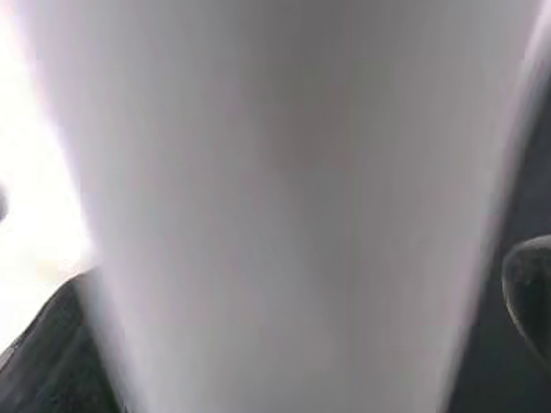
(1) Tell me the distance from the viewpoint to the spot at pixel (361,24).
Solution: Roughly 1.6in.
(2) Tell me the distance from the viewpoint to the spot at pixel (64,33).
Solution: Roughly 2.1in.
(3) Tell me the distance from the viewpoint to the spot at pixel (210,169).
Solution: Roughly 1.9in.
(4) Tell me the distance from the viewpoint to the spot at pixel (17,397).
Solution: Roughly 2.3in.
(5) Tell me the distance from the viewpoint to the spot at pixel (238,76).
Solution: Roughly 1.7in.
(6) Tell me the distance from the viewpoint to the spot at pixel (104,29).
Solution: Roughly 1.9in.
